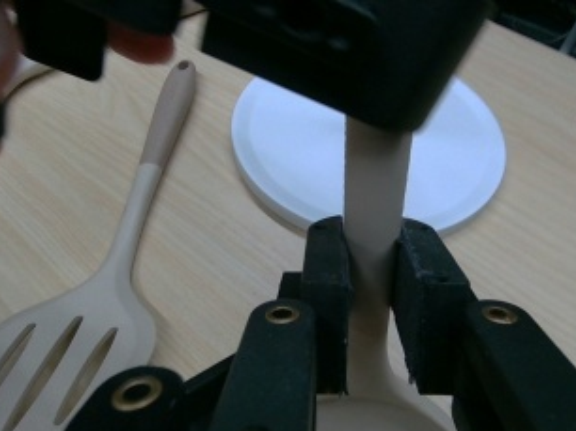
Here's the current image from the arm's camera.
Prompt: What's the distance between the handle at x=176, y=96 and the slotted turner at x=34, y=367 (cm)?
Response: Around 20.6 centimeters

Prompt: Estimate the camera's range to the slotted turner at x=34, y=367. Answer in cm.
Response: Around 17.8 centimeters

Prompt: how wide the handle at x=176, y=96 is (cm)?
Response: Around 2.2 centimeters

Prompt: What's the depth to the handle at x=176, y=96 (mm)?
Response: Around 308 millimeters

